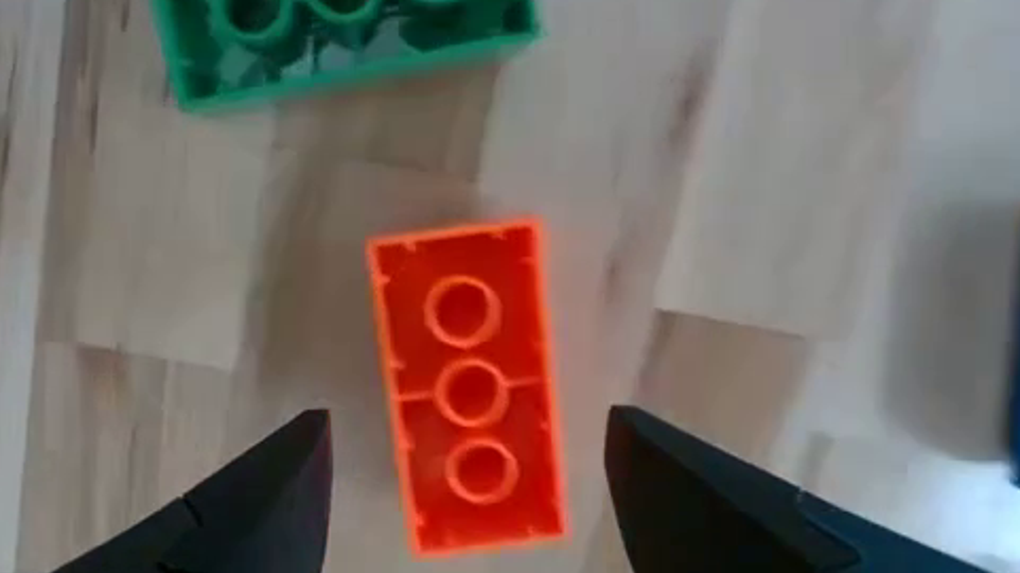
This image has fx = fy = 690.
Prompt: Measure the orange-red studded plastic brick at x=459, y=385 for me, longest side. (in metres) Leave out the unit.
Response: 0.063

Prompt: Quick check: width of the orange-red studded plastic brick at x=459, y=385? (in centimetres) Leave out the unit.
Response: 3.1

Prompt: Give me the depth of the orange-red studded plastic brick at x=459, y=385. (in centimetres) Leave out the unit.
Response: 13.1

